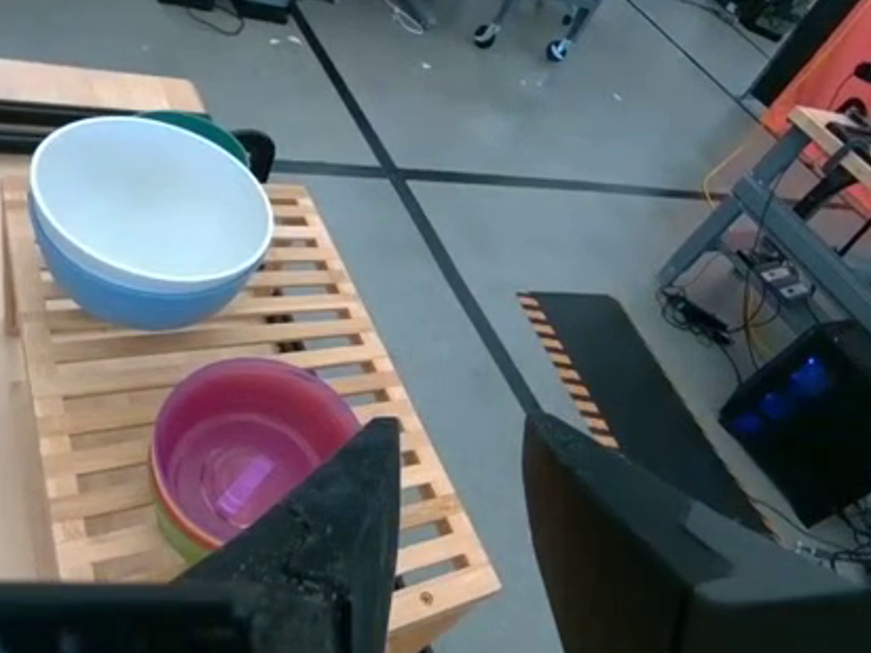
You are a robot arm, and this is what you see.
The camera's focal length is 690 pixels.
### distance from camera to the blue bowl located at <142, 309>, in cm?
Around 42.0 cm

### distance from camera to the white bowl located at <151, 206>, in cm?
Around 48.9 cm

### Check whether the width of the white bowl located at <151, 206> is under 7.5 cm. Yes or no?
No

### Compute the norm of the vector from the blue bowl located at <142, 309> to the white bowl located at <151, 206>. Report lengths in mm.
Around 104 mm

